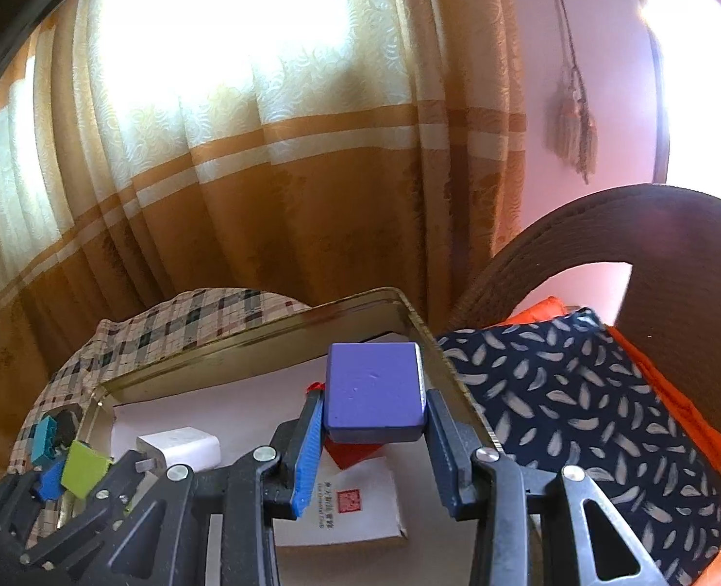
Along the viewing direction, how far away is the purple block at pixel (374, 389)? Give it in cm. The purple block at pixel (374, 389) sits about 10.9 centimeters away.
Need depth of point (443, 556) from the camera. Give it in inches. Maybe 3.7 inches.
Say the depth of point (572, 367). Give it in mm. It's about 253 millimeters away.
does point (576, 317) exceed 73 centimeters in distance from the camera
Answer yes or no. no
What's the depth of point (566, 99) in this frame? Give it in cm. It's 36.3 centimeters away.
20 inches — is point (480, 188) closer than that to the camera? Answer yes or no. yes
